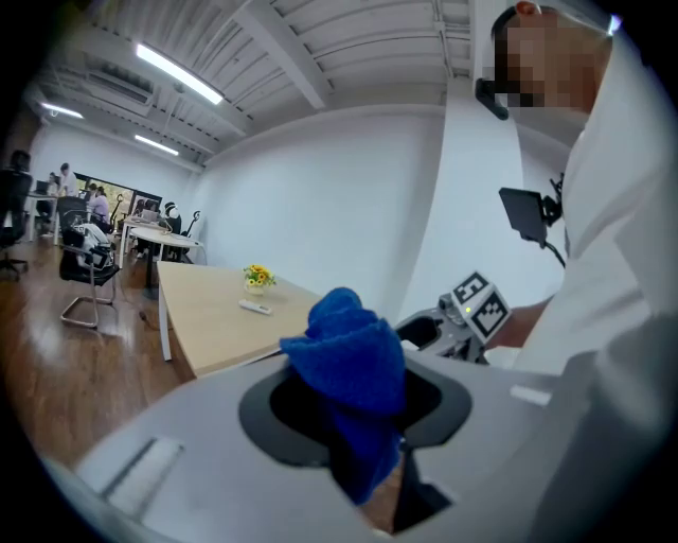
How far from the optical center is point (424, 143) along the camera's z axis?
0.971 m

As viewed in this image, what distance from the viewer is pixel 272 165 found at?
66.75 inches

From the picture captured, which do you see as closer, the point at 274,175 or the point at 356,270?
the point at 356,270

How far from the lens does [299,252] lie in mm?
1418

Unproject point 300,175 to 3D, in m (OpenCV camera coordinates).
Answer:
(-0.423, -0.960, 1.476)

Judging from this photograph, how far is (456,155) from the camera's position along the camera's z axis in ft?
2.216

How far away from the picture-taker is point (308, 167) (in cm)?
143.6

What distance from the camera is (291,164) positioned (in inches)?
60.79

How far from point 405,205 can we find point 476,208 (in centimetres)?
48.3

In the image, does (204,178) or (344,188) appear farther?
(204,178)

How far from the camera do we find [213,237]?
90.68 inches

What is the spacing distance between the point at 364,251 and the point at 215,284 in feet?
3.236

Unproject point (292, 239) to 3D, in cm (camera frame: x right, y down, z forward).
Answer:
(-46.1, -28.2, 146.3)

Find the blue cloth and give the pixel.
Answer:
[345,354]

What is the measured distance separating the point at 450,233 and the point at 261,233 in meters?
1.773

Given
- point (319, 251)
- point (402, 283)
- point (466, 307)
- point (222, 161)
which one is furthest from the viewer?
point (222, 161)

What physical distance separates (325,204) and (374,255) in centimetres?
62.8

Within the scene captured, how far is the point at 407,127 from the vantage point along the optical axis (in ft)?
3.360
